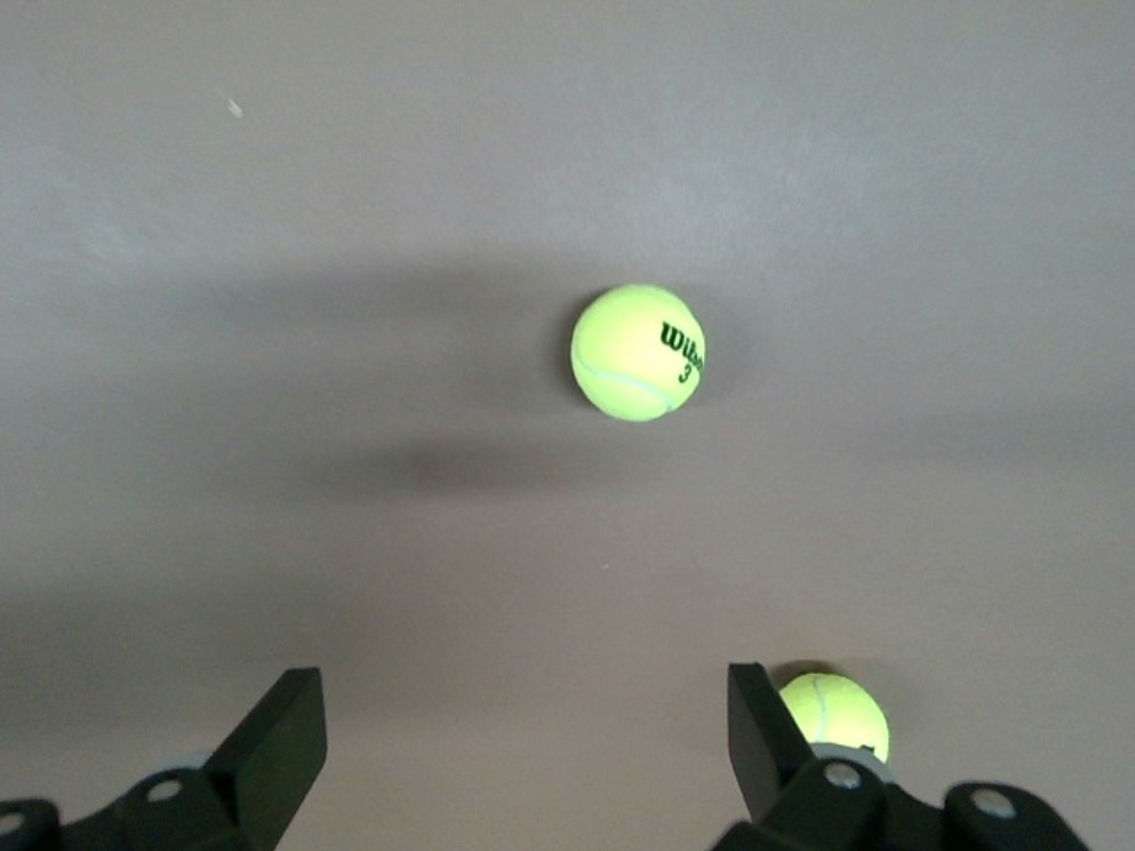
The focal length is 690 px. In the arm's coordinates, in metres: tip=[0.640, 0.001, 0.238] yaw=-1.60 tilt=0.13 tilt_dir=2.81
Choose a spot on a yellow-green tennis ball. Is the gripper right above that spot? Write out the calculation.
Yellow-green tennis ball: pixel (834, 710)
Spot straight below the gripper: (564, 436)
Offset right in the image ≈ 0.152 m
Offset up in the image ≈ -0.149 m
Image right, in the arm's axes = (cos(yaw), sin(yaw)) = (cos(-1.60), sin(-1.60)) = (-0.029, -1.000)
Image up, in the arm's axes = (-sin(yaw), cos(yaw)) = (1.000, -0.029)
Move = offset right × image right + offset up × image up = 0.152 × (-0.029, -1.000) + (-0.149) × (1.000, -0.029) = (-0.153, -0.148) m
Target = tip + move = (0.640, 0.001) + (-0.153, -0.148) = (0.487, -0.147) m
Length of the move = √((-0.153)² + (-0.148)²) = 0.213 m
Lined up (within 0.02 m)? 0.213 ≥ 0.02, so no
